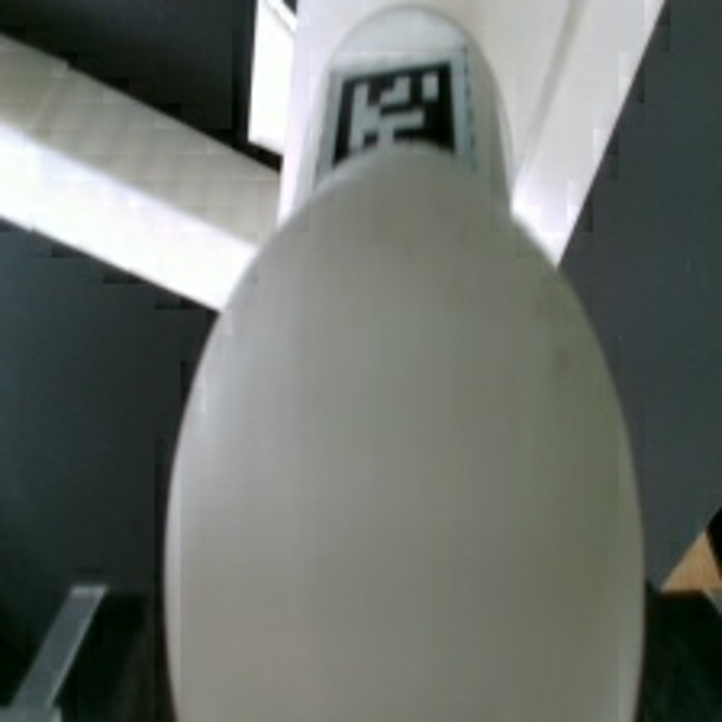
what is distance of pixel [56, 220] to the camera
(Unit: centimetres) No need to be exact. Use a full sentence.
The camera sees pixel [56, 220] at a depth of 17 centimetres.
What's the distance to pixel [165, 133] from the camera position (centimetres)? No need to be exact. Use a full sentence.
Seen from the camera, pixel [165, 133] lies at a depth of 18 centimetres.
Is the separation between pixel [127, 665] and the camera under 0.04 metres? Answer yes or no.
No
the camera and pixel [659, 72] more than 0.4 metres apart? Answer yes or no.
No
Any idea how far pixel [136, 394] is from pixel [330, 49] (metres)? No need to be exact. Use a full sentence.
The 3D distance between pixel [136, 394] and pixel [330, 49] comes to 0.17 metres.
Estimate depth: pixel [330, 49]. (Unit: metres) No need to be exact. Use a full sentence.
Looking through the camera, pixel [330, 49] is about 0.12 metres away.
